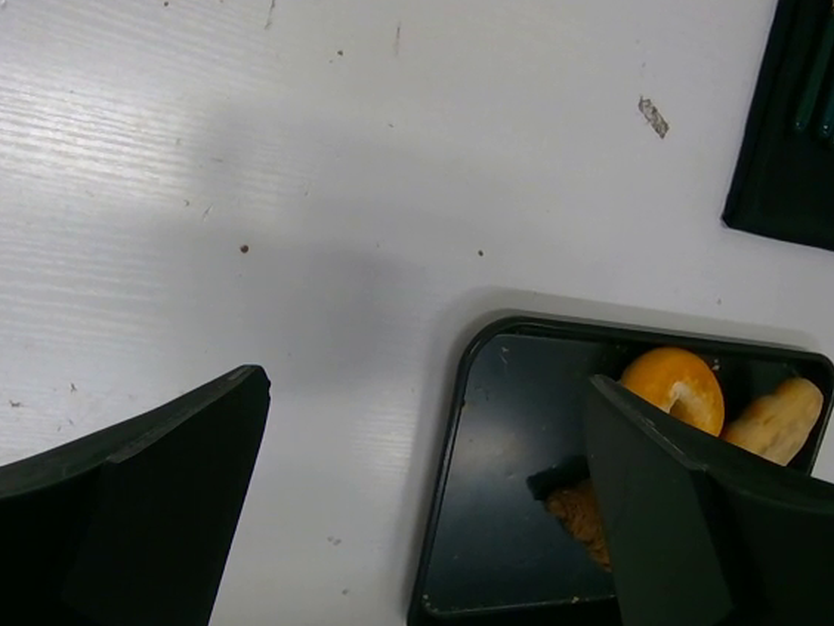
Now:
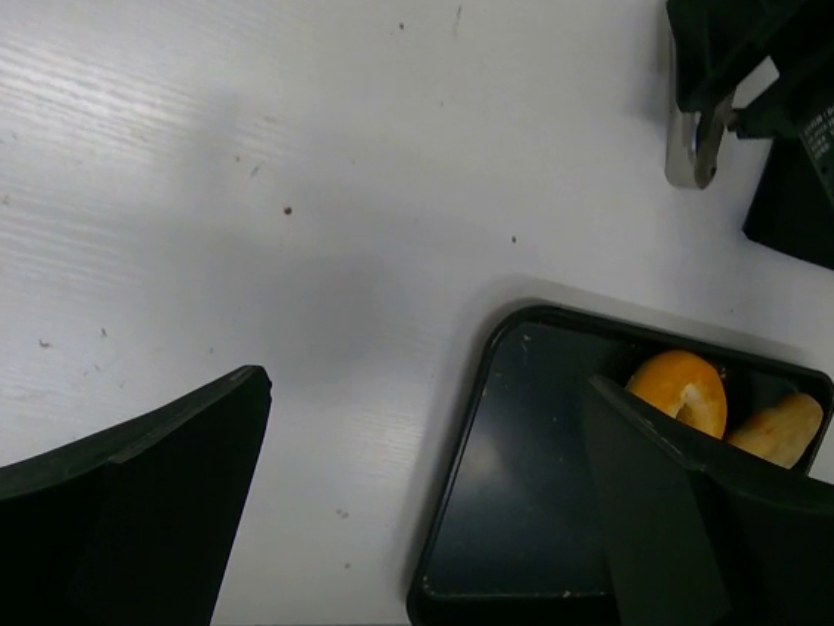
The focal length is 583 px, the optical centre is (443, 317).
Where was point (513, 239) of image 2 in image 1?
[480, 252]
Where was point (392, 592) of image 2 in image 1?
[393, 611]
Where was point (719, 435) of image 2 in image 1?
[717, 430]
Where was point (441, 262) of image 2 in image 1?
[408, 282]
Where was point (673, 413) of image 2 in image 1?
[667, 410]
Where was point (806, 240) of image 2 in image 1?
[791, 222]
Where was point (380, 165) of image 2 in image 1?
[335, 191]
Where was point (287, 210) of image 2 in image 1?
[244, 246]
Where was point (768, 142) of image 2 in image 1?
[742, 123]
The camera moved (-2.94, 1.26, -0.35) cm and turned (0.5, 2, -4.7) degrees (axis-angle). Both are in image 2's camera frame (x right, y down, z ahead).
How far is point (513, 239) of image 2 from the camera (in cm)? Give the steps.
Match in image 1: (480, 252)
Lens distortion: small
Corrected for the turn = (480, 252) rotated by (-0.5, -2, 4.7) degrees = (465, 260)
Shift in x = 465 − 513 = -48 px
Pixels from centre = 465 − 443 = 22 px
Depth = (focal length × move right − pixels from centre × move ahead) / shift = (583 × (-2.94) − 22 × (-0.35)) / (-48) = (-1714.02 − (-7.7)) / (-48) = -1706.32 / (-48) = 35.5 cm
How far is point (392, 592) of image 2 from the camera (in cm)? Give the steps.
Match in image 1: (393, 611)
Lens distortion: small
Corrected for the turn = (393, 611) rotated by (-0.5, -2, 4.7) degrees = (348, 613)
Shift in x = 348 − 392 = -44 px
Pixels from centre = 348 − 443 = -95 px
Depth = (focal length × move right − pixels from centre × move ahead) / shift = (583 × (-2.94) − (-95) × (-0.35)) / (-44) = (-1714.02 − 33.25) / (-44) = -1747.27 / (-44) = 39.7 cm
